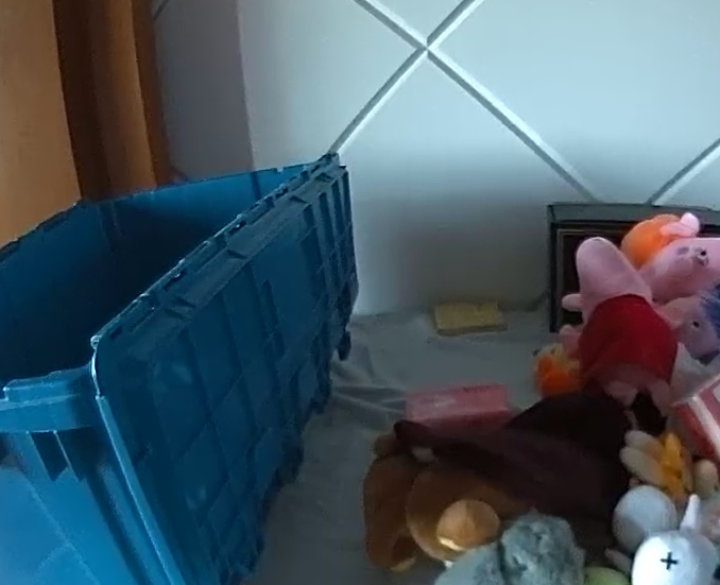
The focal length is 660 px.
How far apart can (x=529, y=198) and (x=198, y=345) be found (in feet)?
2.33

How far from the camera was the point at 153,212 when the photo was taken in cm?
92.4

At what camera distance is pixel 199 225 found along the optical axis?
916 millimetres

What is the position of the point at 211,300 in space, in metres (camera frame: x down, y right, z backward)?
(0.002, -0.105, -0.460)

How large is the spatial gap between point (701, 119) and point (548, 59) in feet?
0.82

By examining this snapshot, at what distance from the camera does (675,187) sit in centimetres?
94.5

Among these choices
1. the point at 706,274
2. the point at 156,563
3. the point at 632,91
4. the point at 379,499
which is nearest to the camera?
the point at 156,563

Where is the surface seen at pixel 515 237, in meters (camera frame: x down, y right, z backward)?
(-0.093, 0.245, -1.038)

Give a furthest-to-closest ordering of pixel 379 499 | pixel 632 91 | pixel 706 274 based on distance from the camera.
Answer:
pixel 632 91, pixel 706 274, pixel 379 499

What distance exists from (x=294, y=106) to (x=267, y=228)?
1.715ft

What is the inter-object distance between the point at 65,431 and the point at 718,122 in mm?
957

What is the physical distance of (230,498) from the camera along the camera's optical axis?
46.4 cm

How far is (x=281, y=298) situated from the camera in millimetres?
588

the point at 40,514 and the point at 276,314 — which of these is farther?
the point at 276,314

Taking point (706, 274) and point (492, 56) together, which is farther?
point (492, 56)

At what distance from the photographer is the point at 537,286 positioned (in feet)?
3.46

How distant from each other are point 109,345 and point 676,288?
60.6 centimetres

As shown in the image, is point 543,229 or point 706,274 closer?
point 706,274

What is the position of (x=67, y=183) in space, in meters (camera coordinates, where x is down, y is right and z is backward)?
(-0.205, -0.487, -1.004)

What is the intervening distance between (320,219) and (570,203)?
447mm

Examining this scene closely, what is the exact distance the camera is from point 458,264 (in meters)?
1.08

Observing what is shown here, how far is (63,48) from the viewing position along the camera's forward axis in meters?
0.94

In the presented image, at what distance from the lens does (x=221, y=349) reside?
0.47m
